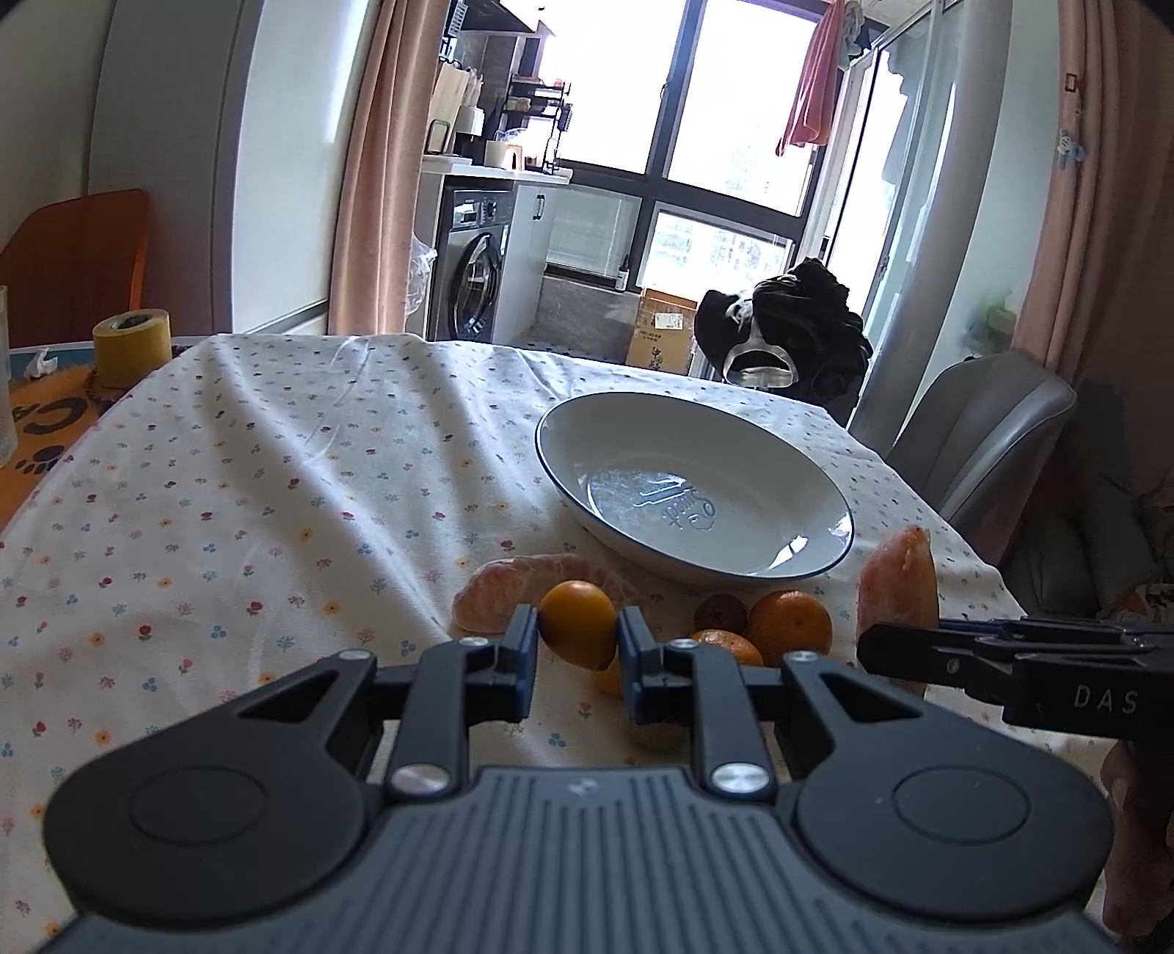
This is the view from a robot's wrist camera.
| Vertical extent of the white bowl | 37 mm |
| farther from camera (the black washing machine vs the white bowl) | the black washing machine |
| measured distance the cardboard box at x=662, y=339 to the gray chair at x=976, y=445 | 1704 mm |
